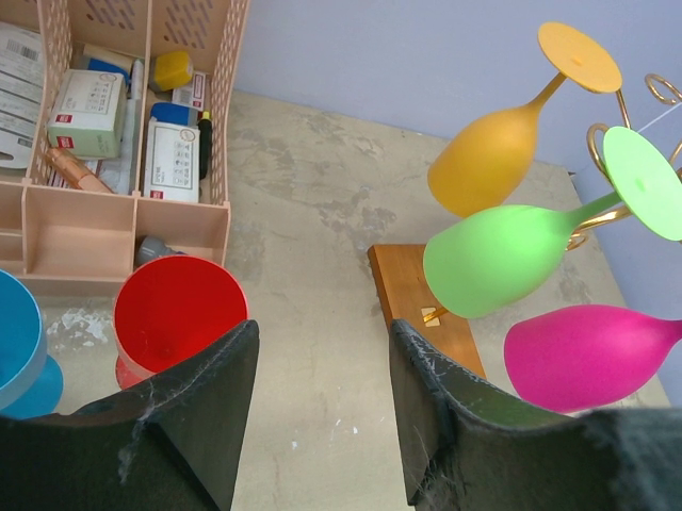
Prompt: Estimate the true distance between pixel <473, 303> and pixel <441, 465>.
A: 77 millimeters
B: 143 millimeters
C: 264 millimeters
Response: C

Prompt: For this image, determine the depth of pixel <664, 36>.
A: 1113 millimeters
B: 1991 millimeters
C: 622 millimeters
Response: C

Prompt: Which is closer to the camera if you compare pixel <573, 119> and pixel <12, 130>?
A: pixel <573, 119>
B: pixel <12, 130>
Response: B

Prompt: How much is the distance from pixel <456, 248> to pixel <573, 119>?
A: 620 millimeters
B: 1150 millimeters
Response: A

Prompt: Is pixel <473, 303> in excess of 240 millimeters from the lens?
A: Yes
B: No
Response: A

Prompt: What is the true 3D distance from pixel <664, 36> to pixel <234, 202>?
A: 408 millimeters
B: 684 millimeters
Response: B

